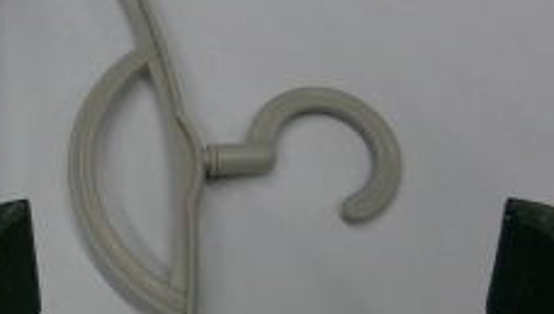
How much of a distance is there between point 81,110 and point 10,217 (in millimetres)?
139

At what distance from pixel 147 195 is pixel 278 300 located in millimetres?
65

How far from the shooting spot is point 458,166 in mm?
231

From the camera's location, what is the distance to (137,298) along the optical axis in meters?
0.185

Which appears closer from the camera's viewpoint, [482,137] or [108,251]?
[108,251]

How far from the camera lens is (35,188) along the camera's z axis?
0.653 feet

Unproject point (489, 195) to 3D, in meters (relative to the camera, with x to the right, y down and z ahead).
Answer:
(0.086, 0.016, 0.226)

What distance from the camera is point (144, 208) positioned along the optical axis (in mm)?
202

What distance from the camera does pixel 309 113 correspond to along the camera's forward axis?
23.3 centimetres

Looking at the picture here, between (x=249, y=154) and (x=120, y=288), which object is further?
(x=249, y=154)

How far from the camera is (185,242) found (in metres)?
0.192

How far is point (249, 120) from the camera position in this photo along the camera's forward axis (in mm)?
228

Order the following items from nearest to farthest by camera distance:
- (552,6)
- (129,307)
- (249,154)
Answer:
(129,307) < (249,154) < (552,6)

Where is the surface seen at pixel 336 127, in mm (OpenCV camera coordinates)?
(25, -12, 232)

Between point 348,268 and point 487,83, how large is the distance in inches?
4.47

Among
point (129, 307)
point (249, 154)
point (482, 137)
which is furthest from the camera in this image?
point (482, 137)

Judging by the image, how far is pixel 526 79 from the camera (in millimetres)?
258

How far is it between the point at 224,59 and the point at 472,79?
0.113 meters

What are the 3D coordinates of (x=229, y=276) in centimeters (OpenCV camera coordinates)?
(-1.8, 4.4, 19.4)

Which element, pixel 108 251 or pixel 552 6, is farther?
pixel 552 6

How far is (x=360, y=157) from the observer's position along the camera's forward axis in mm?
227

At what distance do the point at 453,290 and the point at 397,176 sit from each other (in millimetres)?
49

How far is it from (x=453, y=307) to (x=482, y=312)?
0.43 inches
